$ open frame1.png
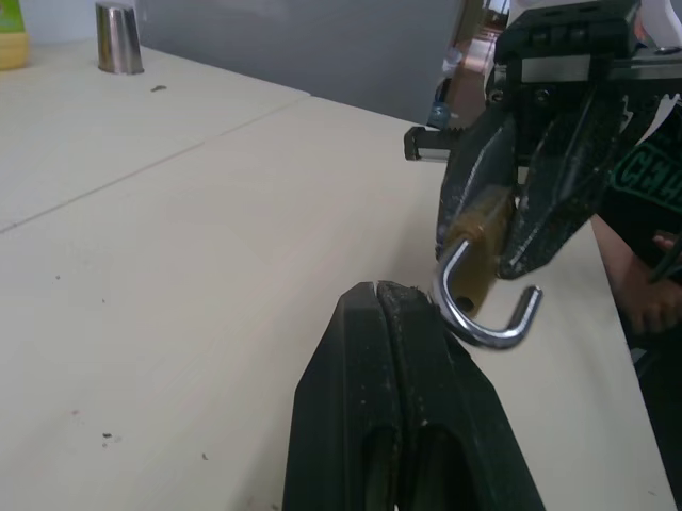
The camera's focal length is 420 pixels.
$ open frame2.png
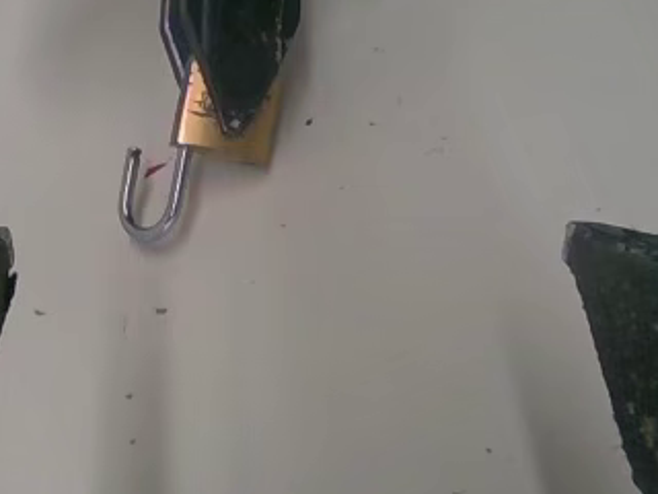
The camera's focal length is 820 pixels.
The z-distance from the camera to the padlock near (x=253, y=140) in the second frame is 18.7 centimetres.
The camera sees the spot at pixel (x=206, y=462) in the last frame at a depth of 15.6 centimetres.
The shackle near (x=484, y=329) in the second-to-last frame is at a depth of 7.5 centimetres.
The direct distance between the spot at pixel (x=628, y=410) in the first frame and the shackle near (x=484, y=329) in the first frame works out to 18.8 centimetres.
